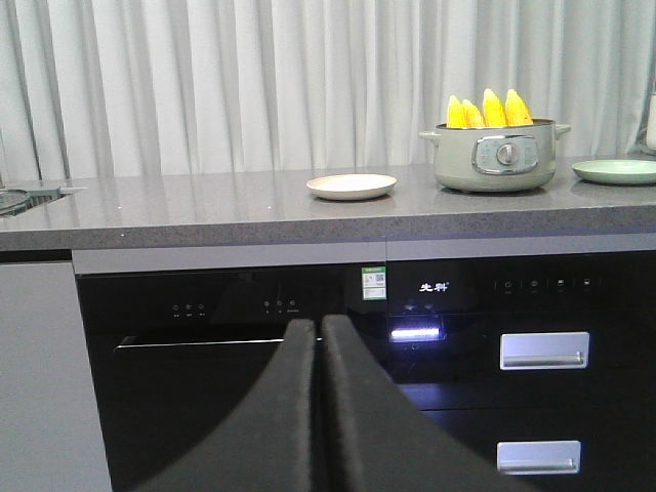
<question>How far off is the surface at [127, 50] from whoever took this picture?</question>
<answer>148.5 centimetres.</answer>
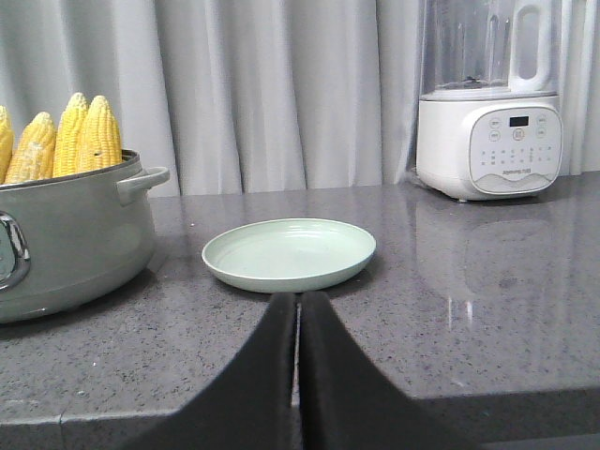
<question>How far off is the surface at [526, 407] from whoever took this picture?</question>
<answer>32.1 centimetres.</answer>
